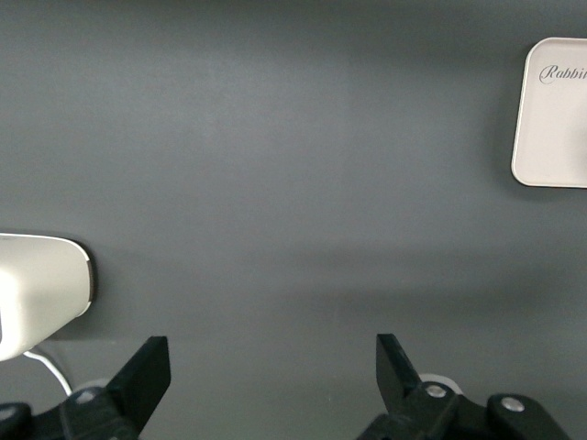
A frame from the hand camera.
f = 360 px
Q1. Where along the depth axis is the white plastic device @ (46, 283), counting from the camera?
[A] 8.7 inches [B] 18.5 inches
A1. B

